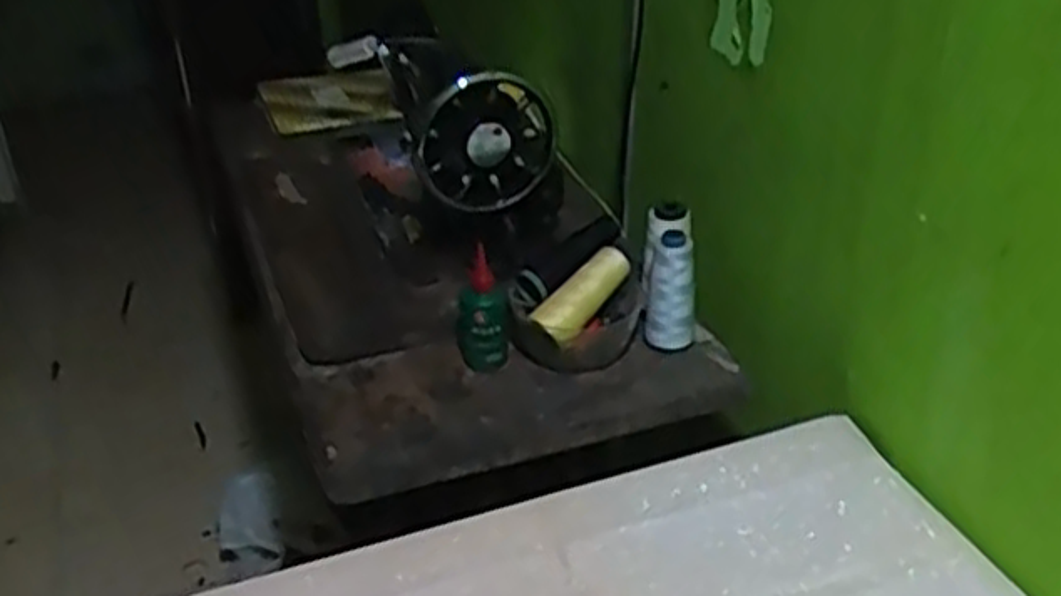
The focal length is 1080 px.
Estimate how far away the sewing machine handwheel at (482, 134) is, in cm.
104.1
